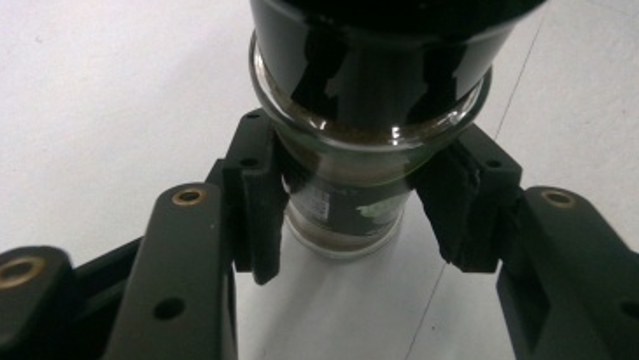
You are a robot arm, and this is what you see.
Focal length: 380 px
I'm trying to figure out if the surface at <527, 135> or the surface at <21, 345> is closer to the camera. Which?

surface at <21, 345>

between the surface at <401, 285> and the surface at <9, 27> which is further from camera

surface at <9, 27>

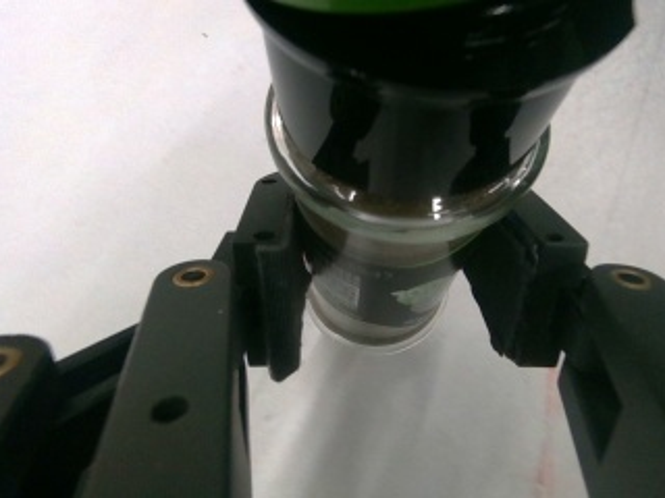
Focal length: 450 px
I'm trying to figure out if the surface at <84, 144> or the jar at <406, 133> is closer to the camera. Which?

jar at <406, 133>

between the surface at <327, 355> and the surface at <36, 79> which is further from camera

surface at <36, 79>

